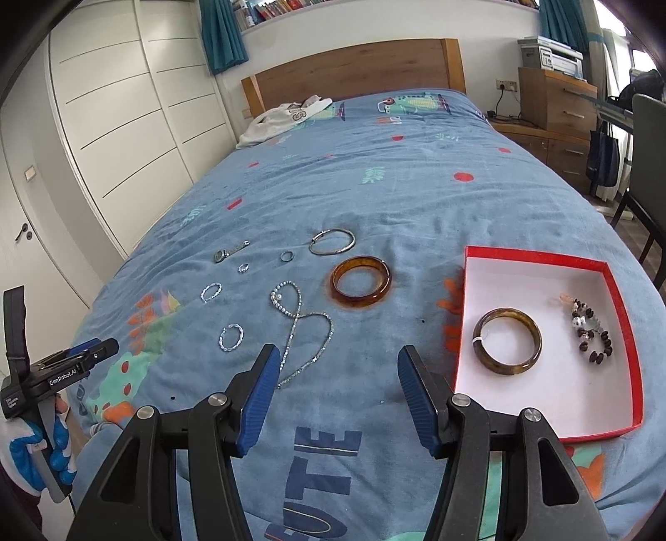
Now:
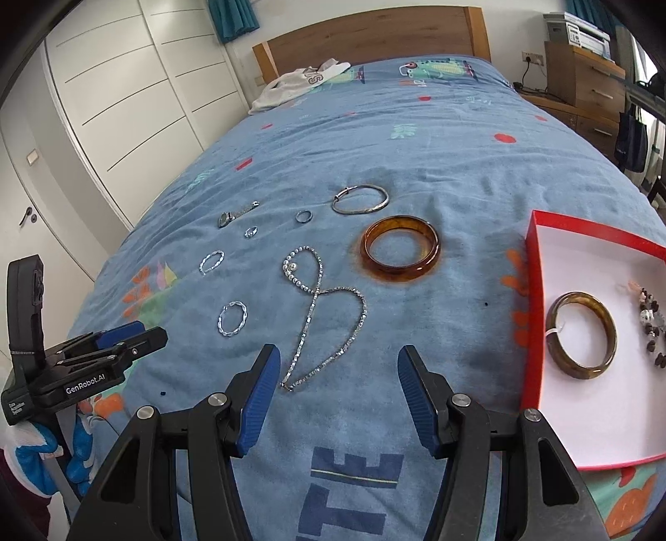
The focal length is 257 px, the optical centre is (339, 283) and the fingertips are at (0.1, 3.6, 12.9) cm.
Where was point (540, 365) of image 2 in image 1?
[458, 362]
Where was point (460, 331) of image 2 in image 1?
[401, 341]
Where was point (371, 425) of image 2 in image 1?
[336, 410]
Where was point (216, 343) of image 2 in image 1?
[218, 357]
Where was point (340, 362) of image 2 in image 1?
[314, 366]
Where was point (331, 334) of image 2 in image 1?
[307, 346]
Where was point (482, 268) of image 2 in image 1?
[422, 294]
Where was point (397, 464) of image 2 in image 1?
[357, 438]
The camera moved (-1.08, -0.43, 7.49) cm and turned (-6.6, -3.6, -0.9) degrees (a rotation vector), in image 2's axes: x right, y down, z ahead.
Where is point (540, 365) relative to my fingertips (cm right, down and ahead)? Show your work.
Same point in image 1: (458, 362)
Lens distortion: too large to triangulate
Estimated depth ≈ 11.2 cm
Right of the camera ≈ 11.9 cm
Down from the camera ≈ 4.8 cm
Offset = (right, down, depth) − fingertips = (11.9, 4.8, 11.2) − (0.1, 3.6, 12.9) = (11.8, 1.2, -1.7) cm
Between the fingers? no
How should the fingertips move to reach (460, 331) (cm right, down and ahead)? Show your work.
Same point in image 1: (401, 341)
Lens distortion: too large to triangulate
Estimated depth ≈ 16.6 cm
Right of the camera ≈ 8.7 cm
Down from the camera ≈ 3.4 cm
Offset = (right, down, depth) − fingertips = (8.7, 3.4, 16.6) − (0.1, 3.6, 12.9) = (8.6, -0.2, 3.7) cm
Between the fingers? no
